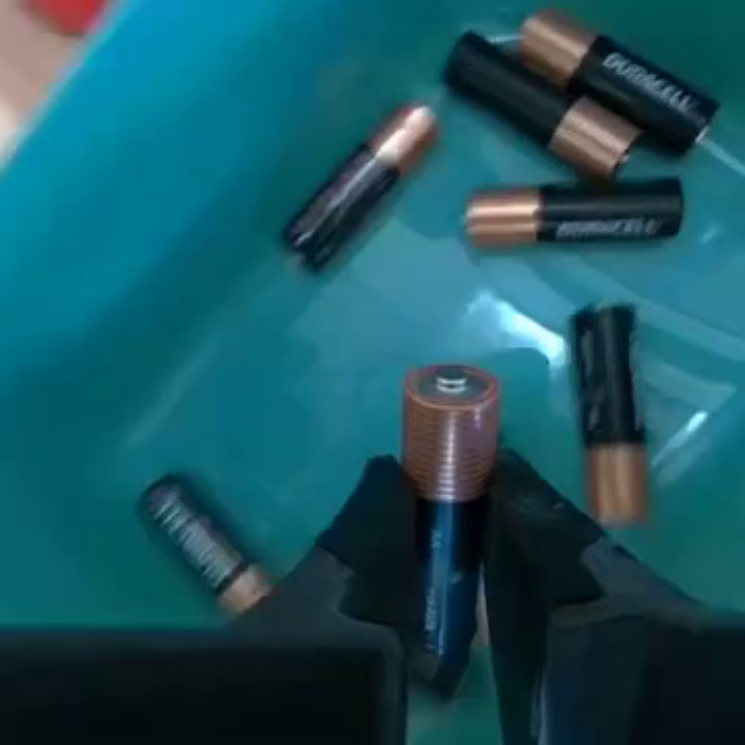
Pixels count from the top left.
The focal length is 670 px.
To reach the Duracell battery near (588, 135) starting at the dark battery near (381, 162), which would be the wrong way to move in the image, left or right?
left
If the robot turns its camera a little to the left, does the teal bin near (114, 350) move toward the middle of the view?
yes
